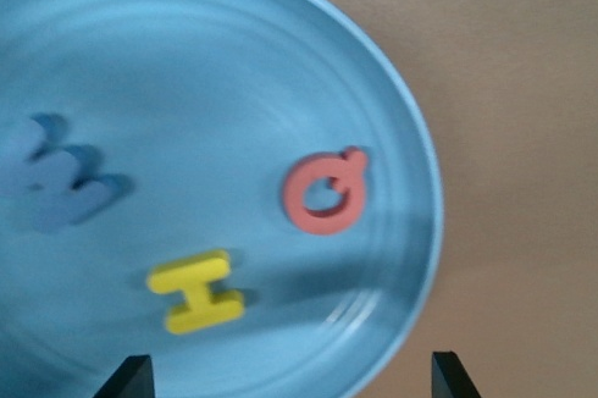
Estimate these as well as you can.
From the hand's current position, the blue plate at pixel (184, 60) is to the left.
By my estimate, the blue plate is 16.5 cm from the camera.
Per the wrist feed, pointing the jaws at the blue plate needs a move up.
